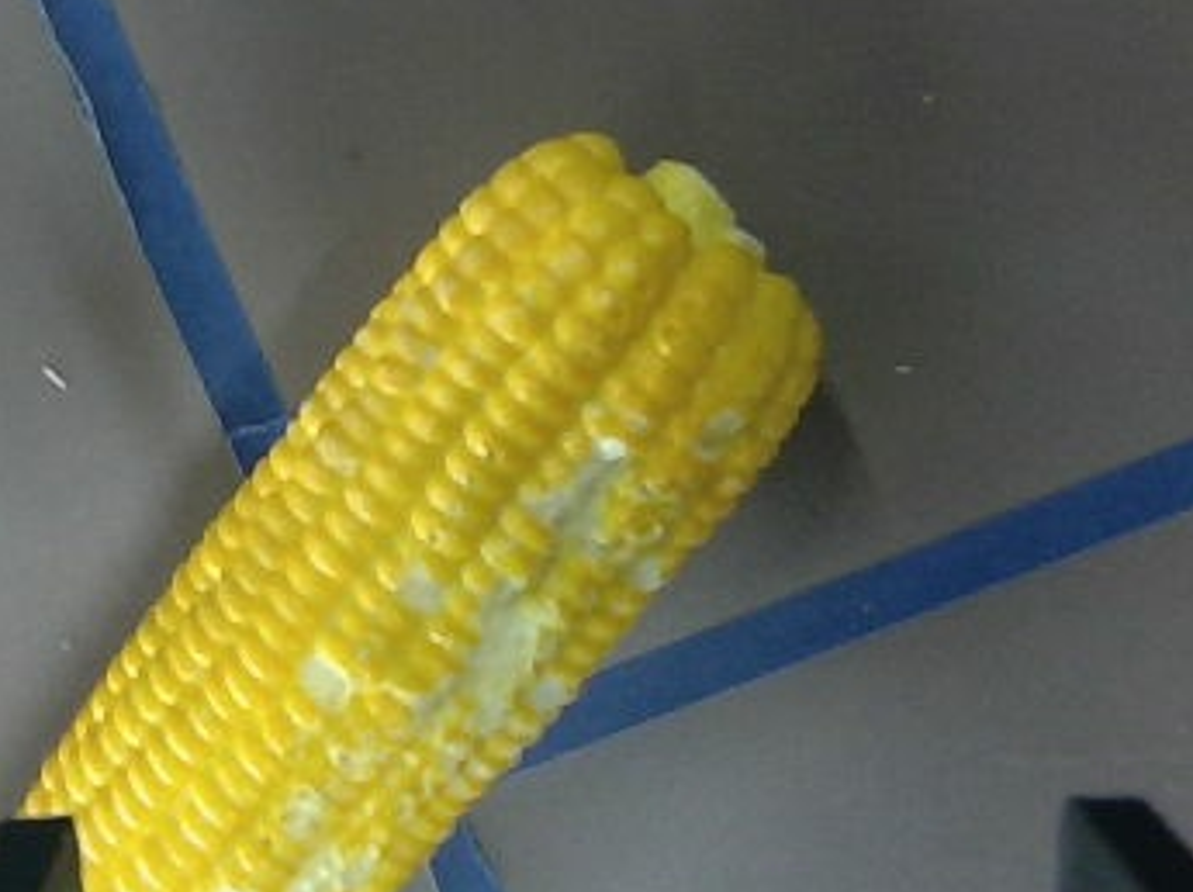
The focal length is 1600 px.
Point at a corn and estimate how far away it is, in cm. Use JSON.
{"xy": [582, 368], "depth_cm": 18.8}
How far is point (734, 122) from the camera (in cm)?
23.0
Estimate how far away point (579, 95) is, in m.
0.230
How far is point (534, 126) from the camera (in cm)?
23.0
